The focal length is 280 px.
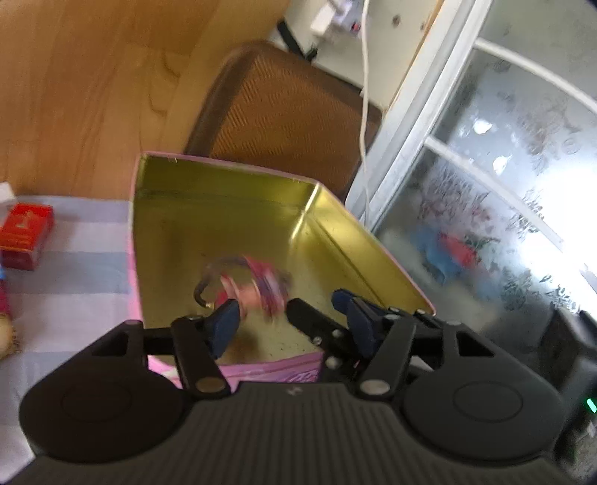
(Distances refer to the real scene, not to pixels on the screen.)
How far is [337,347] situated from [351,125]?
0.46 m

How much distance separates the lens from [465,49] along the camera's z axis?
1.388 feet

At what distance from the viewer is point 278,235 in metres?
0.44

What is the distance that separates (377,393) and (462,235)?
0.55m

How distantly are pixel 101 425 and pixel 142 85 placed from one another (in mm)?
373

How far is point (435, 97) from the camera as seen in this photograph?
502mm

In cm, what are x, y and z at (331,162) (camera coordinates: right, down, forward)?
(7.7, -15.2, 53.3)

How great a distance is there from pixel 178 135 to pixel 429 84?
0.53 meters

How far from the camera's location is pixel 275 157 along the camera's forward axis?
45.6cm

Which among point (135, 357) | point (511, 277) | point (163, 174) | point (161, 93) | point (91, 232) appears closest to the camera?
point (135, 357)

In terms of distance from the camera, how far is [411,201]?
0.59 m

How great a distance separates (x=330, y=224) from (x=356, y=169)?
0.646 ft

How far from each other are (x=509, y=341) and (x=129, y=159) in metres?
0.75

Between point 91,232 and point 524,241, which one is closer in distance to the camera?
point 91,232

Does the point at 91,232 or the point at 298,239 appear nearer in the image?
the point at 91,232

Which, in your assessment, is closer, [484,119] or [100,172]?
[100,172]

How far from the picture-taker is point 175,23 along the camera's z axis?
23.8 cm

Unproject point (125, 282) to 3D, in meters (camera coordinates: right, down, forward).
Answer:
(-0.166, 0.043, 0.237)

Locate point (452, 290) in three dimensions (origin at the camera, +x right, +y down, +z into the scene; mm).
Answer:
(342, 110, 515)

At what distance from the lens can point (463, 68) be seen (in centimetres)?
44.5

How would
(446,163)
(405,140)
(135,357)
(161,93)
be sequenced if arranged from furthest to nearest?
1. (405,140)
2. (446,163)
3. (161,93)
4. (135,357)

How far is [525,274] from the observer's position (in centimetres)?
38.1

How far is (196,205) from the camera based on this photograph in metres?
0.40
